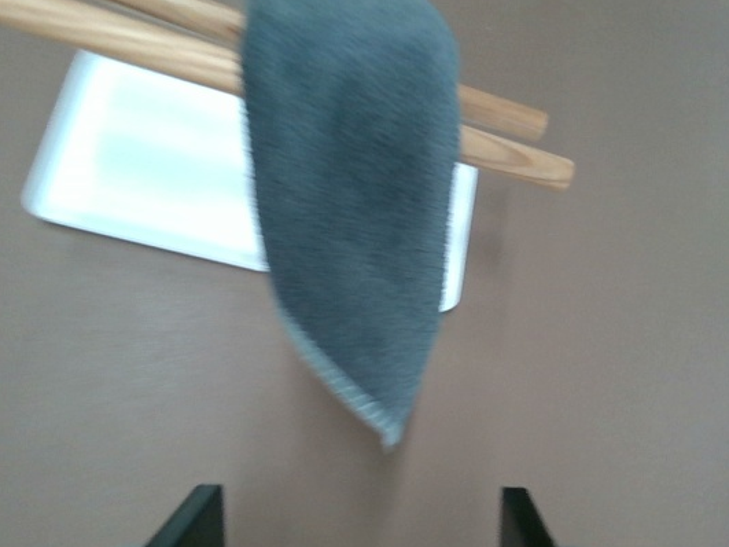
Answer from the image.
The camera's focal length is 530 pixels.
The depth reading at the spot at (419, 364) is 7.0 inches.
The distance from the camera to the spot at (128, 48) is 7.4 inches.
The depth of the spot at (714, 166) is 15.7 inches.
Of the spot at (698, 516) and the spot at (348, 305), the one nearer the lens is the spot at (348, 305).
